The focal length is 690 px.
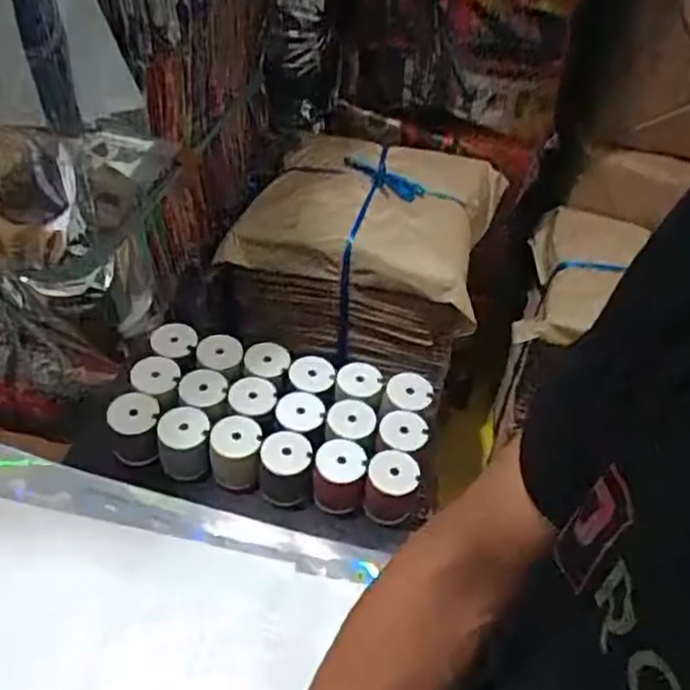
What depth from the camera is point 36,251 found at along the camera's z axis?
0.769 metres

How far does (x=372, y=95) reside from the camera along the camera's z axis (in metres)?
1.277

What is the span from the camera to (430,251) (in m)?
1.061

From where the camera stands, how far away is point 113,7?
70.7 cm

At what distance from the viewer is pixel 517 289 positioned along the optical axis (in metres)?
1.685

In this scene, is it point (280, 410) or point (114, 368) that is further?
point (114, 368)

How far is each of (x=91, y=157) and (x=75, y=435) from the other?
0.451 meters

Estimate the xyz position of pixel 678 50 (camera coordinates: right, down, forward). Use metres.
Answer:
(0.568, -0.502, 1.180)

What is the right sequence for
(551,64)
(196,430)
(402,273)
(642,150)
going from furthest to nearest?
(642,150) → (551,64) → (402,273) → (196,430)

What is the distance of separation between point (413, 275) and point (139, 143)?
1.565 ft

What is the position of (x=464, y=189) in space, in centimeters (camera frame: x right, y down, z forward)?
(20.4, -26.5, 118.5)

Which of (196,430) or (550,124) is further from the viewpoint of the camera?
(550,124)

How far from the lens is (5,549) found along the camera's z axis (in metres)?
0.696

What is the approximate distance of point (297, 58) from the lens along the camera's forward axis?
4.351 ft

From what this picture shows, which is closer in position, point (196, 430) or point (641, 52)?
point (196, 430)

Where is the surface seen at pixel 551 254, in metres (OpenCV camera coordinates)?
(0.436, -0.191, 1.461)

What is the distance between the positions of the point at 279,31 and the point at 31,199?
2.309 ft

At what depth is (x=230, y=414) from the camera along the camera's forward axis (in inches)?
30.67

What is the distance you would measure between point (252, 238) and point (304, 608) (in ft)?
1.857

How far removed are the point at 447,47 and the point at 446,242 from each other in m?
0.353

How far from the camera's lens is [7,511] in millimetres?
720

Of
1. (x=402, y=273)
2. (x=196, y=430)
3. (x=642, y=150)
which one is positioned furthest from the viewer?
(x=642, y=150)

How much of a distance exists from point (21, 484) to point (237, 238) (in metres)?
0.482
